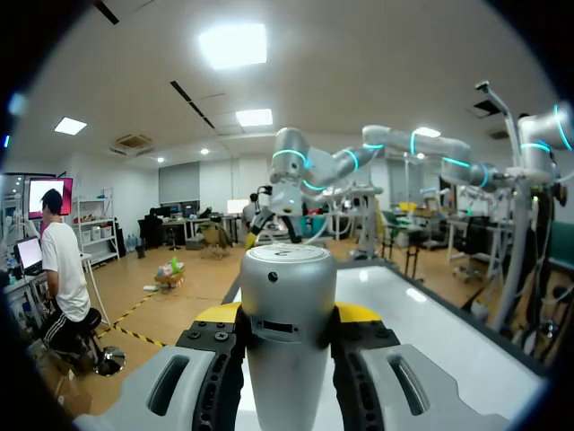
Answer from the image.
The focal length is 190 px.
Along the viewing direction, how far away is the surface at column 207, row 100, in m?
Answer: 2.140 metres.
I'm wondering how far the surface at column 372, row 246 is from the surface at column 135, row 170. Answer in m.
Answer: roughly 6.008 metres
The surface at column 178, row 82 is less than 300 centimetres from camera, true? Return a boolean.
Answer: True
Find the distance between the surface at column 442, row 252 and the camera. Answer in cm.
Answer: Looks like 303.2 centimetres.
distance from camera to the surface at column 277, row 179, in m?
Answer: Maybe 0.509 metres.
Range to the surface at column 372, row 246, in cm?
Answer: The depth is 231.2 centimetres.
